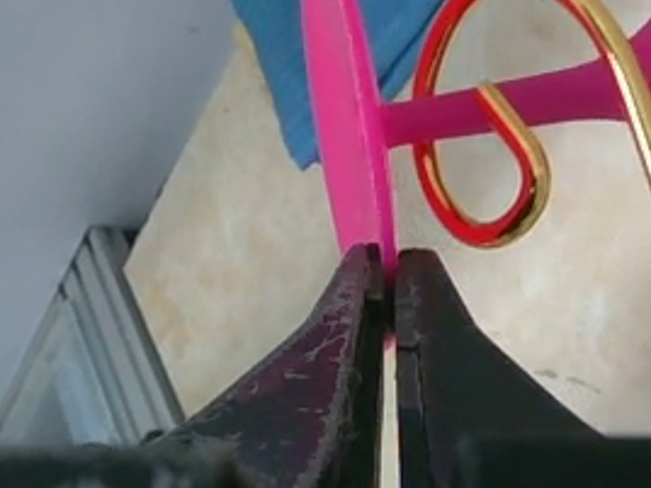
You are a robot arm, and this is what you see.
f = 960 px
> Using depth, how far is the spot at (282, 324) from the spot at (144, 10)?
275 millimetres
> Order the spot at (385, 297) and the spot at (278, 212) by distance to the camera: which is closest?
the spot at (385, 297)
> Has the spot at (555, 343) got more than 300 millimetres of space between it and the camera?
yes
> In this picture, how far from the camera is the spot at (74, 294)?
884 millimetres
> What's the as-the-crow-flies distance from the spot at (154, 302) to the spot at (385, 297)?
675 millimetres
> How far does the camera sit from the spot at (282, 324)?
641 millimetres
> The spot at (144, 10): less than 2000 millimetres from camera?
yes
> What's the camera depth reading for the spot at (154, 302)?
777 millimetres
